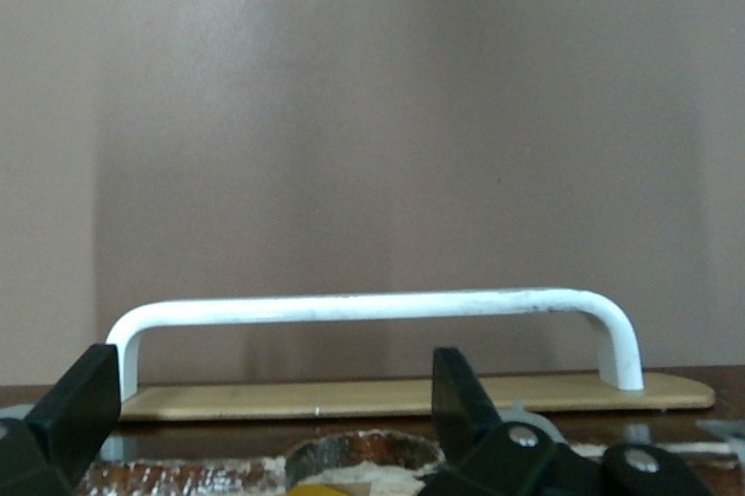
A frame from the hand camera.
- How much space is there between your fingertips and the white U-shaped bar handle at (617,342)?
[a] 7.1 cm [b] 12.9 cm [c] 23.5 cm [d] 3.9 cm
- b
